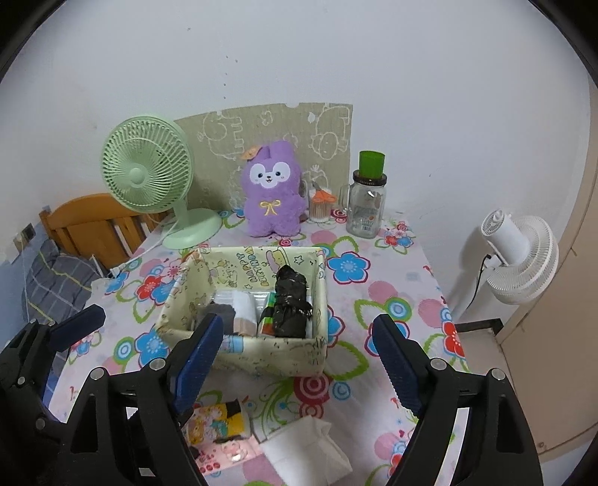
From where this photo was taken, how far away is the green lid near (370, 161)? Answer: 41 centimeters
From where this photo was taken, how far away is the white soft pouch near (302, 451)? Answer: 18 centimeters
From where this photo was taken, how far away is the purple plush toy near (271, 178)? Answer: 48 centimeters
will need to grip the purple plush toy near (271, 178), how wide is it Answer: 12 centimeters
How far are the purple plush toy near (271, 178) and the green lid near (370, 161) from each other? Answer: 21 centimeters
